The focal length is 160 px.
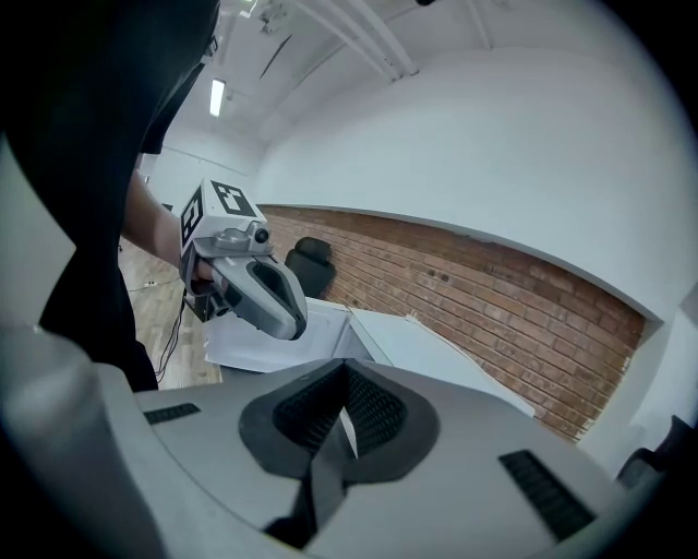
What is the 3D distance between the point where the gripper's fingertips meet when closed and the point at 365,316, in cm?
33.3

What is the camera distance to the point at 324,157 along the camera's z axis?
1.415 m

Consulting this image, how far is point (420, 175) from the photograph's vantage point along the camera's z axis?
73.9 centimetres

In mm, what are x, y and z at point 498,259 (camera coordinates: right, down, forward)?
(649, -75, 572)

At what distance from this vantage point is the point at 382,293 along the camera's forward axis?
968mm

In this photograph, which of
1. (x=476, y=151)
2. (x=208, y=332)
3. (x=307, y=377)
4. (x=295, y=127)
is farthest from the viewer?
(x=295, y=127)

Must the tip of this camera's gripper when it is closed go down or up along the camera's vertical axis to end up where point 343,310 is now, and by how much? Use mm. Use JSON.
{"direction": "down", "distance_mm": 36}

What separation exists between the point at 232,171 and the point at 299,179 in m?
3.133

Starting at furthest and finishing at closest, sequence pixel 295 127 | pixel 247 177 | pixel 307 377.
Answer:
1. pixel 247 177
2. pixel 295 127
3. pixel 307 377

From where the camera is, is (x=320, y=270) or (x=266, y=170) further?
(x=266, y=170)

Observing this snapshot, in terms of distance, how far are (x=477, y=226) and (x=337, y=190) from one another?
99.6 cm

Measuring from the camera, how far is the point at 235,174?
324.0 centimetres

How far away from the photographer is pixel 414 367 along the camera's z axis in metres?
0.260

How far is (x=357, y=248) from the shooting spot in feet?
3.816

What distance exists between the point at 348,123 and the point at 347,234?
1151mm

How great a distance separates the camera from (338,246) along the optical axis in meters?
1.300

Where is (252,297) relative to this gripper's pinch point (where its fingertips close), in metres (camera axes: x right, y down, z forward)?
(-0.076, -0.035, 0.022)

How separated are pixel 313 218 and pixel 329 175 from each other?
1.594 feet

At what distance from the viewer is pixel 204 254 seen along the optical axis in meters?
0.122

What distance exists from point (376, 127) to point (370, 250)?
98.1 centimetres

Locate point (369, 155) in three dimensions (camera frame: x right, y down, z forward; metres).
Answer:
(0.136, -0.857, 1.012)

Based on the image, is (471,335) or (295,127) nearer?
(471,335)

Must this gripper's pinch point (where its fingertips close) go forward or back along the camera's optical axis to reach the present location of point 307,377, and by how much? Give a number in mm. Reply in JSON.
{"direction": "back", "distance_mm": 25}

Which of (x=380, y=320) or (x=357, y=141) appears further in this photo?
(x=357, y=141)

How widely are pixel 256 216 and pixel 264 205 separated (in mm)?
3185

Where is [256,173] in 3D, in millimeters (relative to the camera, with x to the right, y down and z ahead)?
(-2427, -2696, 3547)

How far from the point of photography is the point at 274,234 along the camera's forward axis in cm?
234.2
